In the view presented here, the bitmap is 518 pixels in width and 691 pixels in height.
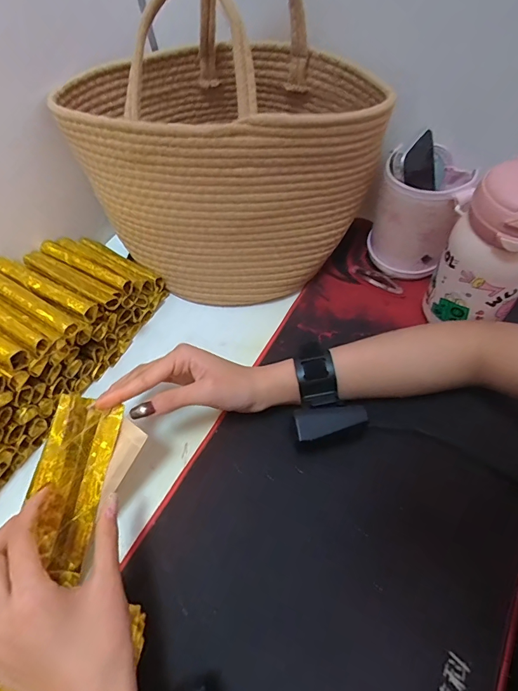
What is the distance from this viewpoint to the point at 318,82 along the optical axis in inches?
17.98

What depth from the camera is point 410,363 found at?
0.39 meters

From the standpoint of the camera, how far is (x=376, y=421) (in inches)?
15.56

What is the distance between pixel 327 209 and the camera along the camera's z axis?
0.44 m

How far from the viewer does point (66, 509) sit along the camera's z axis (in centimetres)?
34.4

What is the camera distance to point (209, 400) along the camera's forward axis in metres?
0.35

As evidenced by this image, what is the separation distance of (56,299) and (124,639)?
0.972 feet

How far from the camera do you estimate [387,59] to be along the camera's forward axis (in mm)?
353

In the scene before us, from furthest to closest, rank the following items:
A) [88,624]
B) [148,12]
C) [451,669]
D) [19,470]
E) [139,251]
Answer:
1. [139,251]
2. [19,470]
3. [148,12]
4. [451,669]
5. [88,624]

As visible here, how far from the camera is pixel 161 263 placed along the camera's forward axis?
0.48 metres

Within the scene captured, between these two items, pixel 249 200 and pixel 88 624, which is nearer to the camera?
pixel 88 624

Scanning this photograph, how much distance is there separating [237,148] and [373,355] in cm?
22.5

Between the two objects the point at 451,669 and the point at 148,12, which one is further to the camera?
the point at 148,12

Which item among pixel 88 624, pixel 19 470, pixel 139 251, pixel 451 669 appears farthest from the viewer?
pixel 139 251

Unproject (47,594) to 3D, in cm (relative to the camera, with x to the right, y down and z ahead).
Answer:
(-13.3, 15.7, 26.9)

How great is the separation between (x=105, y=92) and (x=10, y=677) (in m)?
0.53

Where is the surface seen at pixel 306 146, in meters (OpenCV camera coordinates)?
(0.043, -0.180, 0.376)

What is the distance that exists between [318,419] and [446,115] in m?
0.31

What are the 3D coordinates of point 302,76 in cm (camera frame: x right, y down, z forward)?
(4.8, -29.4, 45.4)

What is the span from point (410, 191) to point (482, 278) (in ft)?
0.38

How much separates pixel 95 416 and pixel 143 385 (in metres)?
0.05

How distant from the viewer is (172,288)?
505 millimetres
